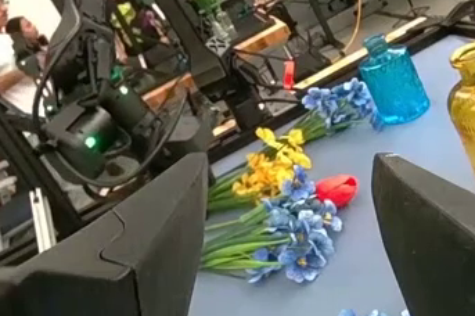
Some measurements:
Could you tell me how long the blue vase at [388, 71] is in the real world (cm)? Answer in a sentence.
The longest measurement of the blue vase at [388, 71] is around 11.4cm.
From this vantage point, how far off is the blue vase at [388, 71] (cm)? Answer in a sentence.
The distance between the lens and the blue vase at [388, 71] is 54.2cm.
Depth to the red tulip at [335, 187], please. Answer in cm. Answer in a sentence.
Looking through the camera, the red tulip at [335, 187] is about 45.1cm away.
4cm: is the blue vase at [388, 71] wider than that? Return a boolean.
True
